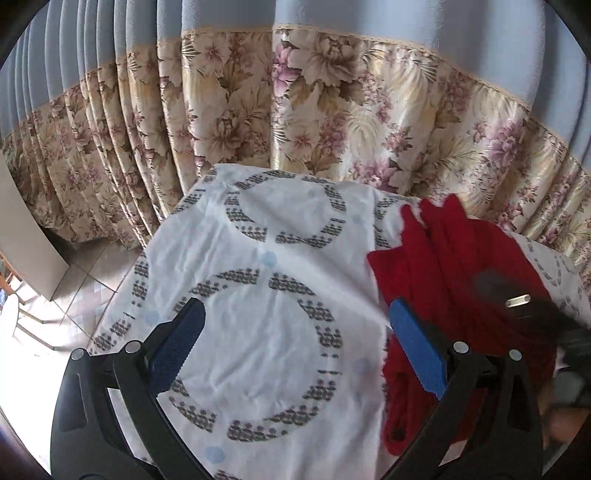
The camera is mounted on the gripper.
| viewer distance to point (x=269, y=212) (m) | 0.28 |
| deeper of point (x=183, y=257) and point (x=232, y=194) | point (x=232, y=194) |
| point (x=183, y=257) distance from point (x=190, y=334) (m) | 0.17 |
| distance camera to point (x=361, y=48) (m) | 0.33 |
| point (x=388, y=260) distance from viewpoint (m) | 0.23 |
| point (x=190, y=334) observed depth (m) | 0.09 |
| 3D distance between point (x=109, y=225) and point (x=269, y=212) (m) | 1.14 |
